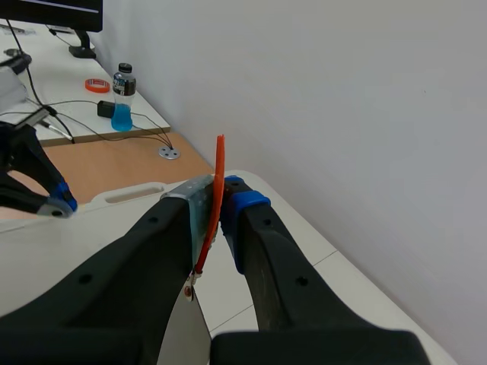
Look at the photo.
The blue solution width?
[A] 21.8cm [B] 6.1cm [C] 11.6cm
=> [B]
Distance of the blue solution from the lens?
[A] 58.7cm [B] 34.3cm [C] 100.5cm
=> [C]
Please report the distance between the lens and the bottle.
[A] 141.1cm [B] 91.5cm [C] 217.6cm [D] 59.4cm
=> [B]
What is the length of the blue solution at its widest or tallest, whichever is longer?
[A] 5.9cm [B] 9.2cm
=> [B]
